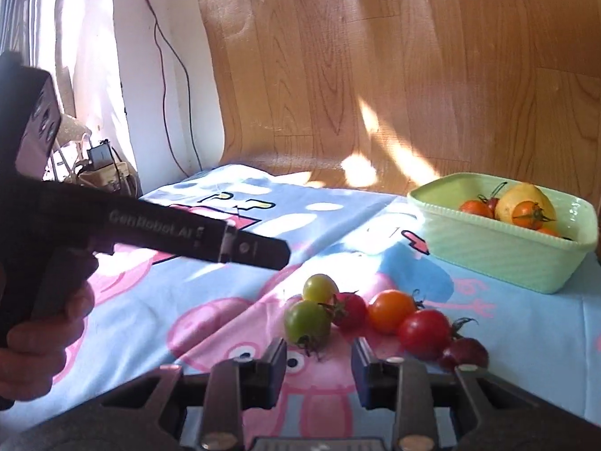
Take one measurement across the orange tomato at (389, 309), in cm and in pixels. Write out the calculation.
True size ≈ 2.9 cm
Endpoints: (373, 327), (405, 293)
Size in pixels = sqrt((405 - 373)^2 + (327 - 293)^2) = 47 px
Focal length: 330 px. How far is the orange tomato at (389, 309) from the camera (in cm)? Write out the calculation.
Depth = focal length * true size / size in pixels = 330 * 2.9 / 47 = 20.4 cm
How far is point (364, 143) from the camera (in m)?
0.487
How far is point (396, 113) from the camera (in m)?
0.427
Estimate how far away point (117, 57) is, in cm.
51.4
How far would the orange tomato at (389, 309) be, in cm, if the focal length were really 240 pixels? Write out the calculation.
Depth = focal length * true size / size in pixels = 240 * 2.9 / 47 = 14.8 cm
